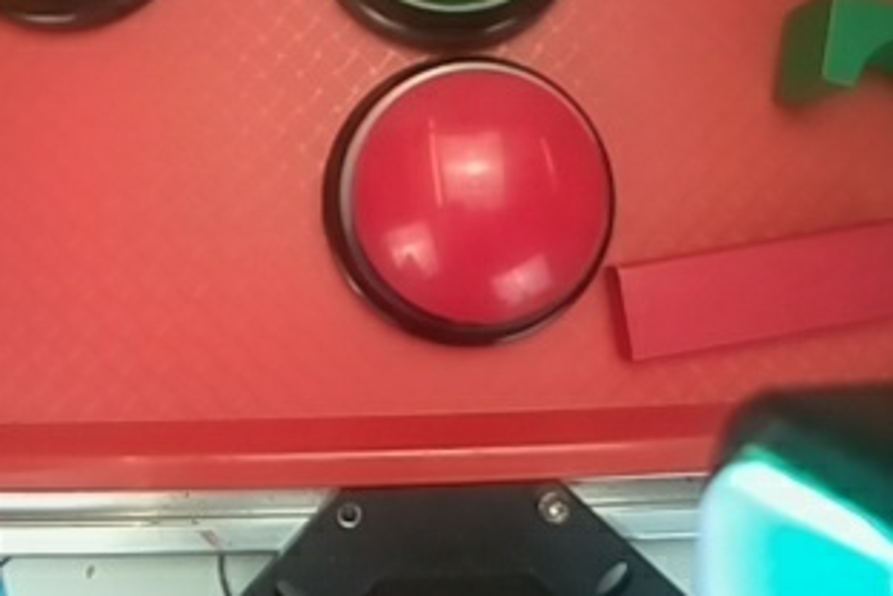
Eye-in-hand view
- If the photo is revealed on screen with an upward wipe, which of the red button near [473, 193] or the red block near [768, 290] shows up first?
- The red block.
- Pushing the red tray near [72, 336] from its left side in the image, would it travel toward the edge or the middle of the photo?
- The middle.
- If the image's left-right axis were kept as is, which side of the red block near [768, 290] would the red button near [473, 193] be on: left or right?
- Left.
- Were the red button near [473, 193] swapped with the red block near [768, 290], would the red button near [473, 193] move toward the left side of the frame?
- No.
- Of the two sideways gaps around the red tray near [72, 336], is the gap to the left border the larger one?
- No.
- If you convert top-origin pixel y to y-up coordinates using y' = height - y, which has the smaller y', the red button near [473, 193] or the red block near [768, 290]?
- The red block.
